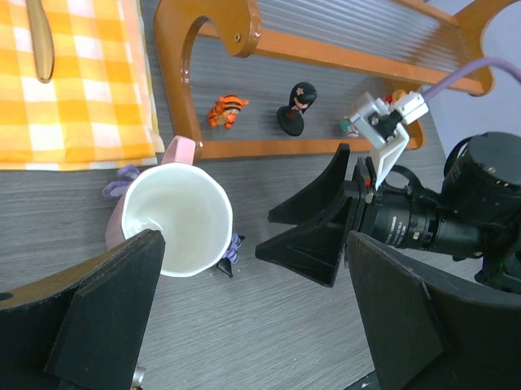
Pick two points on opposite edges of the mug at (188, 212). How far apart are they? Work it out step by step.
Actual size ~ 8.0 cm
Opposite edges: (129, 185), (232, 233)
Size in pixels = sqrt((232 - 129)**2 + (233 - 185)**2) = 114 px
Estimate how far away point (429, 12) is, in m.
0.481
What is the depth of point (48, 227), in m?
0.273
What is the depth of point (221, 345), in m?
0.327
